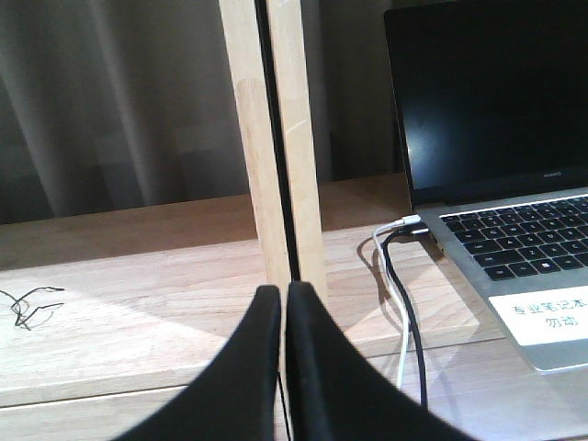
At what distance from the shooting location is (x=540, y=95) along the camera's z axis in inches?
19.36

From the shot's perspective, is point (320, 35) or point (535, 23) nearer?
point (535, 23)

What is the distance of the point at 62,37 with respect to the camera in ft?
1.945

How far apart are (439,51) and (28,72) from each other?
0.517 metres

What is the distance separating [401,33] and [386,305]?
0.295 metres

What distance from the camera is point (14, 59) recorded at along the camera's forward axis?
59.8cm

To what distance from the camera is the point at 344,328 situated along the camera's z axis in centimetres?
35.6

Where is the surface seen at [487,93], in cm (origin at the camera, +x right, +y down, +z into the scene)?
(21.9, -11.7, 49.1)

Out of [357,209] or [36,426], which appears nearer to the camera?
[36,426]

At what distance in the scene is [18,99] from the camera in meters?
0.620

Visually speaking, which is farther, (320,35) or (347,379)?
(320,35)

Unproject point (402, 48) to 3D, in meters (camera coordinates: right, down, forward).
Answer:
(0.129, -0.166, 0.492)

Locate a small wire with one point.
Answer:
(20, 301)

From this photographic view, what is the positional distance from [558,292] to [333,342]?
12.95 inches

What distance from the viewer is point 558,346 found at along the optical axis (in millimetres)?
303

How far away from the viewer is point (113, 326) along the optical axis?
38.9cm

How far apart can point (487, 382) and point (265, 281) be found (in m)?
0.201

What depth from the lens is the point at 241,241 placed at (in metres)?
0.495
